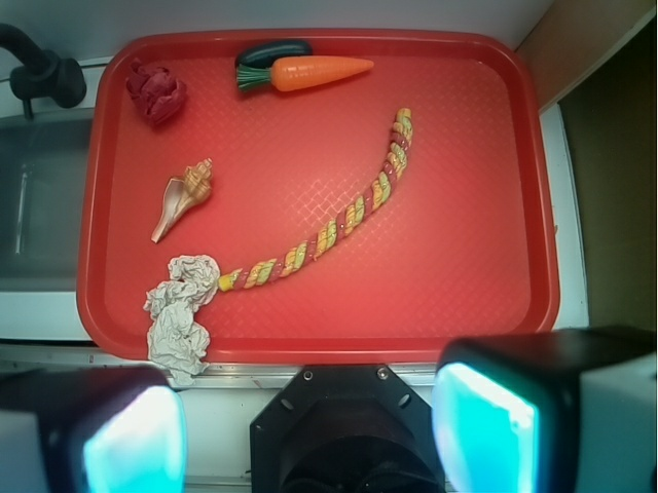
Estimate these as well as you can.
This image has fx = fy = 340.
<question>Let me know whether the spot at pixel [218, 247] is farther from the camera than 4.9 inches.</question>
<answer>yes</answer>
<question>Find the distance between the spot at pixel [85, 167] and the camera. (Unit: inches)</question>
<answer>Maybe 12.2 inches.</answer>
<question>Range to the spot at pixel [338, 382]? (Unit: inches)</question>
<answer>Roughly 10.4 inches.</answer>
<question>Tell me the distance from the viewpoint to the spot at pixel [148, 281]. (Unit: inches)</question>
<answer>Estimated at 11.3 inches.</answer>
<question>Need depth of the spot at pixel [31, 74] from the camera. (Unit: inches)</question>
<answer>The spot at pixel [31, 74] sits about 10.7 inches away.</answer>
<question>Identify whichever of the spot at pixel [21, 264] and the spot at pixel [558, 51] lies farther from the camera.</question>
<answer>The spot at pixel [21, 264] is farther.</answer>
<question>Estimate, in the real 3D scene, the distance from the spot at pixel [31, 74] to the spot at pixel [21, 264]. (Unit: inches)</question>
<answer>Somewhere around 6.8 inches.</answer>
<question>Say how far the spot at pixel [558, 51] is from the spot at pixel [85, 167]. (Unit: inches)</question>
<answer>Best guess: 17.0 inches.</answer>
